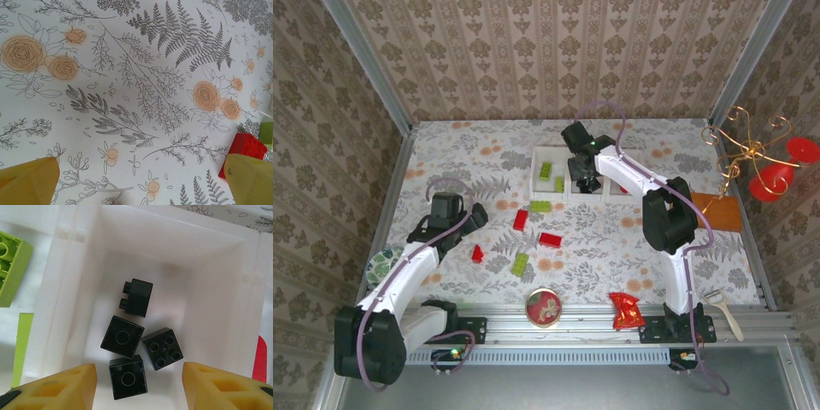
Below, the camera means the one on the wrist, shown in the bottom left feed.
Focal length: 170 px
The distance between the lens and the green brick @ (10, 273) is 0.15 m.
The hand-frame displacement from the fingertips to the white tray @ (68, 290) is 0.04 m to the left, 0.04 m up and 0.02 m forward.
Seen from the wrist camera, the green brick @ (10, 273) sits off the gripper axis vertically, at 0.04 m up.
